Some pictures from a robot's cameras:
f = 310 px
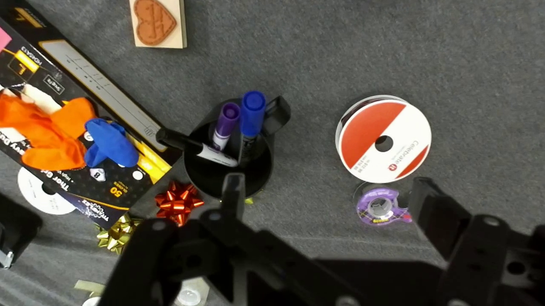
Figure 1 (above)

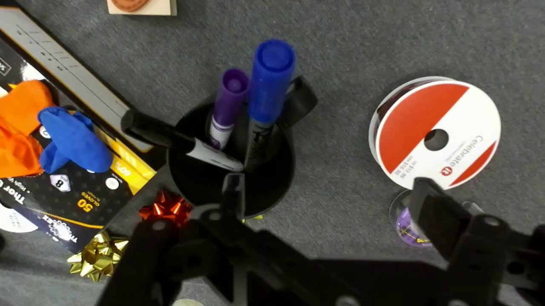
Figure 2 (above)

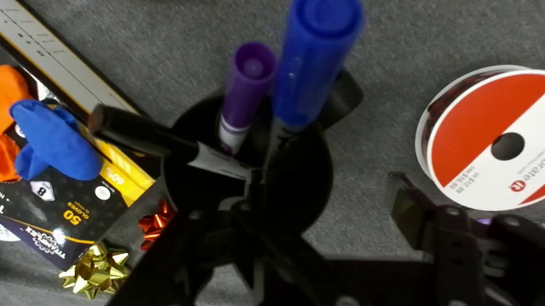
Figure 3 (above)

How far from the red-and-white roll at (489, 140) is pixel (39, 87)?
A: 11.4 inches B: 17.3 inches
A: 11.4 inches
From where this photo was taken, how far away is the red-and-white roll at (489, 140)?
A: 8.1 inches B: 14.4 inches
A: 8.1 inches
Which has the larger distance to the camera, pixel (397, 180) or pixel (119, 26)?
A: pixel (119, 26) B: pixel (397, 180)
A: pixel (119, 26)
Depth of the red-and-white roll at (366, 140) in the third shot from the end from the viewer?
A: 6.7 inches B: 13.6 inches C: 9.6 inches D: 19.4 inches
B: 13.6 inches
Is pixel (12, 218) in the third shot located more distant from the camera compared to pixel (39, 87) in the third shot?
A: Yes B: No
A: Yes
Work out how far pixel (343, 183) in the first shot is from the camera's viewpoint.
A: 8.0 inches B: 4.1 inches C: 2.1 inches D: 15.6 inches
D: 15.6 inches
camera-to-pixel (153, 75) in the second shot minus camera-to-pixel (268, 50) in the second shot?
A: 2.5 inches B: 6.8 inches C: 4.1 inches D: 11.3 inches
B: 6.8 inches
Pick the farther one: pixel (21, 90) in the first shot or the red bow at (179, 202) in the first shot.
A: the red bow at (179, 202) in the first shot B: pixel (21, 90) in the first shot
A: the red bow at (179, 202) in the first shot
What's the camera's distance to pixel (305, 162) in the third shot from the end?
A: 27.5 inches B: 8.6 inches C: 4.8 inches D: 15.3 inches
D: 15.3 inches
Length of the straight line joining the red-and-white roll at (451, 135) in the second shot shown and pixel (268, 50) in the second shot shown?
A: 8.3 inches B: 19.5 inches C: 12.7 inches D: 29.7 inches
A: 8.3 inches
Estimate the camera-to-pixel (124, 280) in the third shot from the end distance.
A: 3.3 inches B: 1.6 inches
A: 3.3 inches
